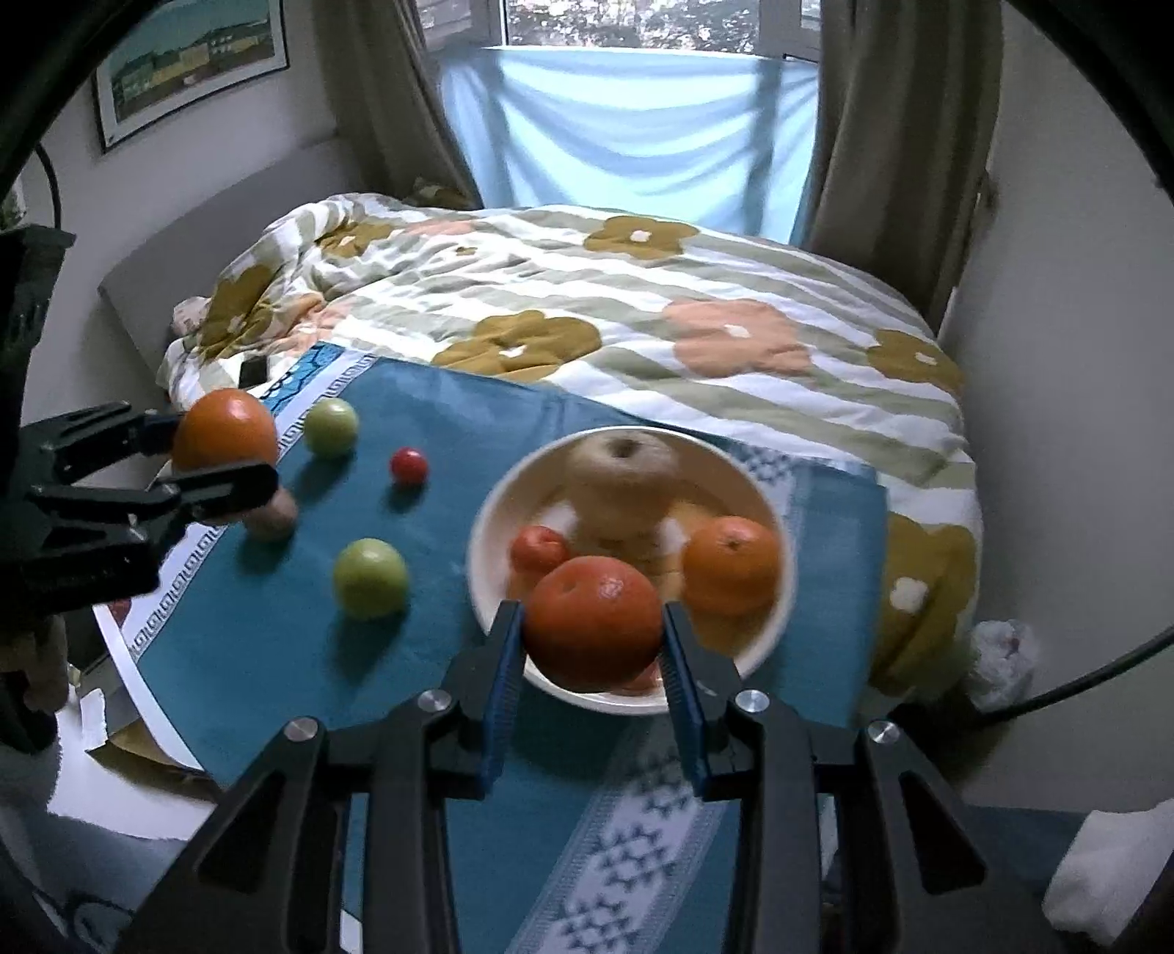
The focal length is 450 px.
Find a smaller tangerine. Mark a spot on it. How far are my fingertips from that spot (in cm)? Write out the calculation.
Where the fingertips would meet: at (591, 625), depth ≈ 12.9 cm
Smaller tangerine: at (595, 621), depth ≈ 10.0 cm
Forward = object depth - fingertip depth = 10.0 - 12.9 = -2.9 cm
Right of the fingertips ≈ 0.1 cm
Down from the fingertips ≈ -0.9 cm
Straight-line distance = √(forward² + right² + down²) = √((-2.9)² + 0.1² + (-0.9)²) = 3.0 cm
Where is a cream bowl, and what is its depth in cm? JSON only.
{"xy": [481, 588], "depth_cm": 25.6}
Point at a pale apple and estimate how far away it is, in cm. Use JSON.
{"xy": [624, 470], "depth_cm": 25.9}
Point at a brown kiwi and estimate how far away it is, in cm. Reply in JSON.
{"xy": [274, 516], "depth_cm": 29.7}
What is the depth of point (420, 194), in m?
1.38
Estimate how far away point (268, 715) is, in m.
0.23
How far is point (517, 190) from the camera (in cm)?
139.1
